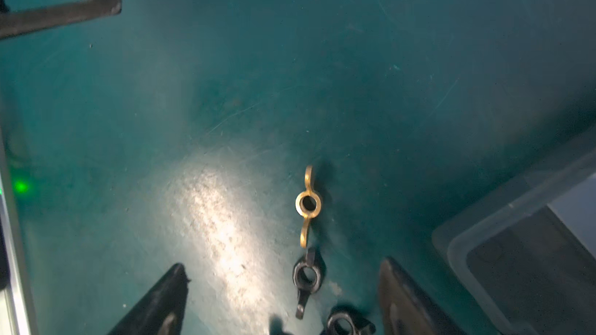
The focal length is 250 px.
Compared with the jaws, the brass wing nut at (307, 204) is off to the right.
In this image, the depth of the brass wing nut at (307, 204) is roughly 6.8 inches.
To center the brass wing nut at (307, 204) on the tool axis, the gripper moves 0.8 inches right and 0.9 inches down.
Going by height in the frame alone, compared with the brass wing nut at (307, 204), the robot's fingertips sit lower.
